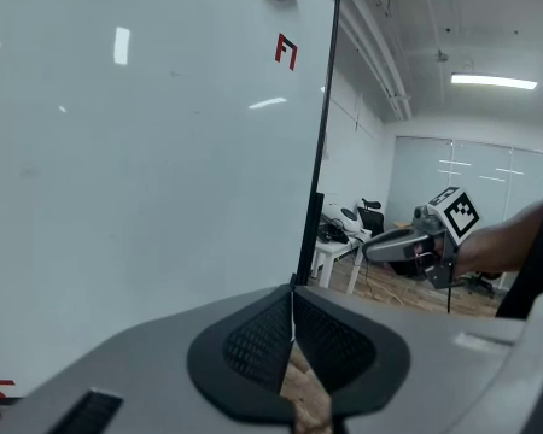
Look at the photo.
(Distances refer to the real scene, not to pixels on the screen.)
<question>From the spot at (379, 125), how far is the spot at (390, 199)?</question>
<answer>1.43 m.</answer>
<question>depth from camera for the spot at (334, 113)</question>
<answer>1.85 m.</answer>
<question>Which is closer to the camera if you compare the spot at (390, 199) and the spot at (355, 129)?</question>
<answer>The spot at (355, 129).</answer>
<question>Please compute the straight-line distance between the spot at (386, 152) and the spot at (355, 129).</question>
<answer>1.29 m.</answer>
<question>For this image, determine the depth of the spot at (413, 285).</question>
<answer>2.08 m.</answer>
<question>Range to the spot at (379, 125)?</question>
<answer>2.81 m.</answer>
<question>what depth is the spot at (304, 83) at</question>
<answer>0.29 m.</answer>
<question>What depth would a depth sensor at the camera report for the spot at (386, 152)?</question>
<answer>2.99 m.</answer>
